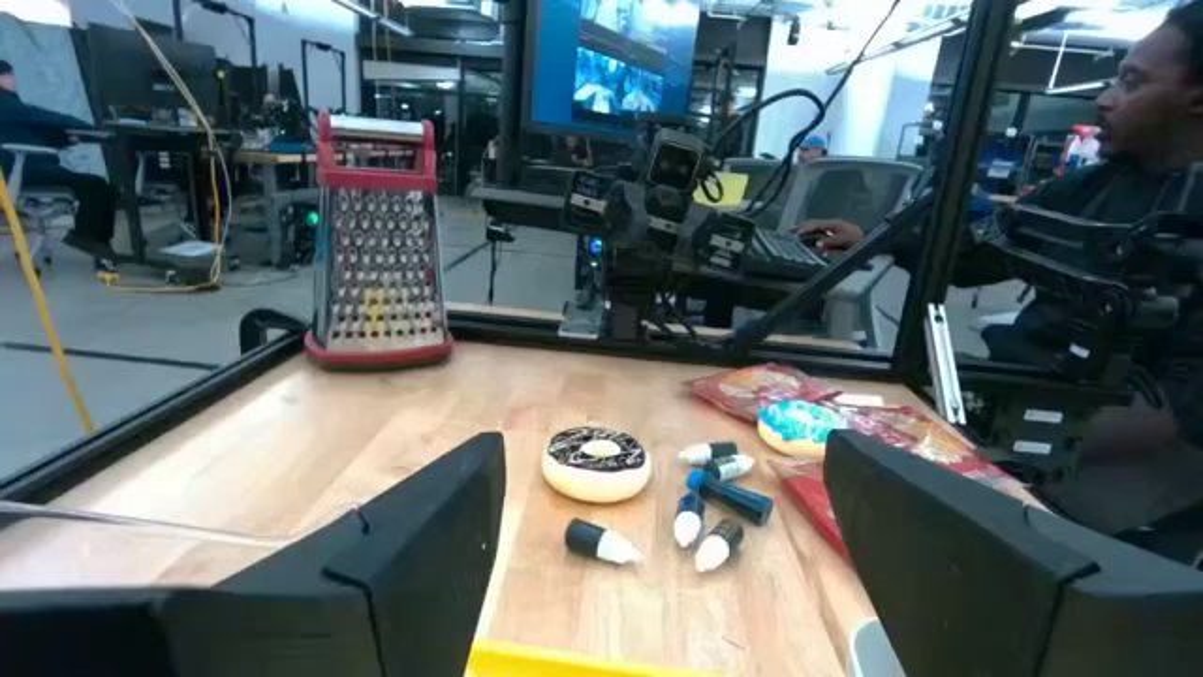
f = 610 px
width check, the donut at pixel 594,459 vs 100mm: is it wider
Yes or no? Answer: No
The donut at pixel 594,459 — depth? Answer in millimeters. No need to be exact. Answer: 450
